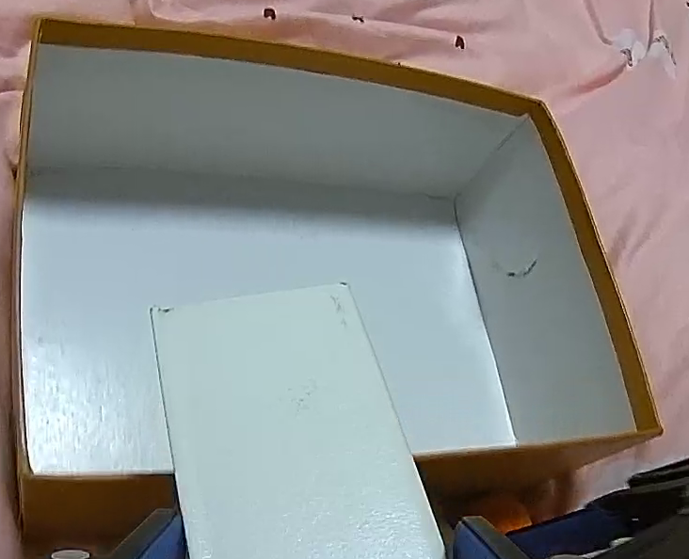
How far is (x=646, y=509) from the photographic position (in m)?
0.221

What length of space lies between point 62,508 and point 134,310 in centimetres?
13.7

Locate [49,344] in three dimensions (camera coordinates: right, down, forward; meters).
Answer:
(-0.141, 0.029, 0.315)

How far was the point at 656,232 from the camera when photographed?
41.1 centimetres

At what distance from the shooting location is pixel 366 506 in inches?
5.54

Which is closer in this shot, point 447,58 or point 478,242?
point 478,242

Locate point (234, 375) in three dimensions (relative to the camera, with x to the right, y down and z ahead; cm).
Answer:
(-2.6, 2.3, 16.4)

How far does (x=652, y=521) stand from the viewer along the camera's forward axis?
218 millimetres

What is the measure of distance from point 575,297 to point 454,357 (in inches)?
3.20

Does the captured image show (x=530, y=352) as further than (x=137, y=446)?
Yes

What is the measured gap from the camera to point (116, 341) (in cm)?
32.8

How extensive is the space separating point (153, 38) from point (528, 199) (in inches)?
8.77

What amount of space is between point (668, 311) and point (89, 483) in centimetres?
33.1

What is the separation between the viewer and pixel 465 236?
0.446 meters

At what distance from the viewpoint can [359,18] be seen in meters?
0.531

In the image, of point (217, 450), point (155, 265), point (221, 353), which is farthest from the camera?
point (155, 265)

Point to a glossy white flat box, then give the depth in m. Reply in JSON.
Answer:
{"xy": [295, 485], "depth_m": 0.143}

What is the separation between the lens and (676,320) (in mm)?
383
